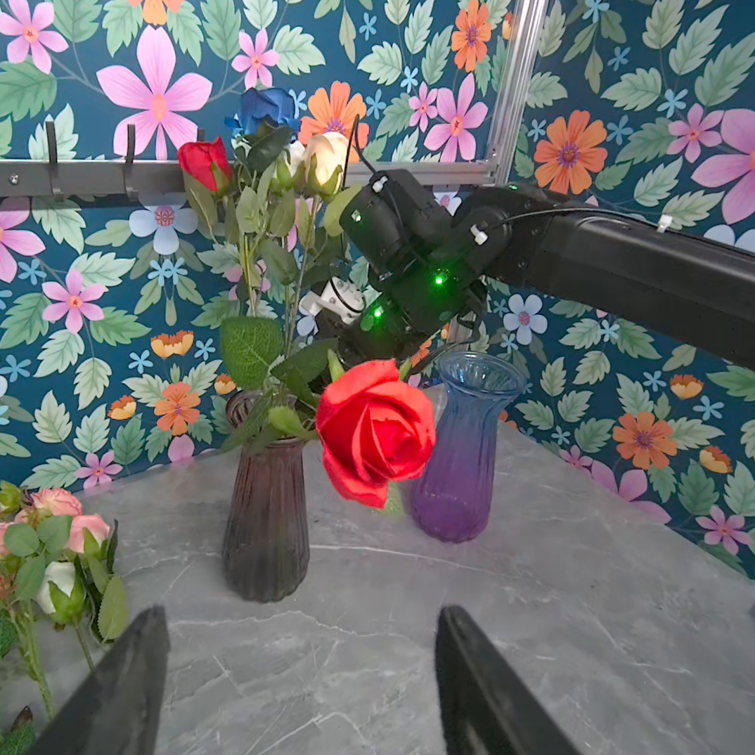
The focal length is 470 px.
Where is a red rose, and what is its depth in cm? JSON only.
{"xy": [203, 162], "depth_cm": 47.7}
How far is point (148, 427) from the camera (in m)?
0.699
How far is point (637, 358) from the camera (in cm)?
74.9
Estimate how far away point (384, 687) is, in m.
0.465
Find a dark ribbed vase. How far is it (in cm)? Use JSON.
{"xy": [264, 552], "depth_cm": 51.5}
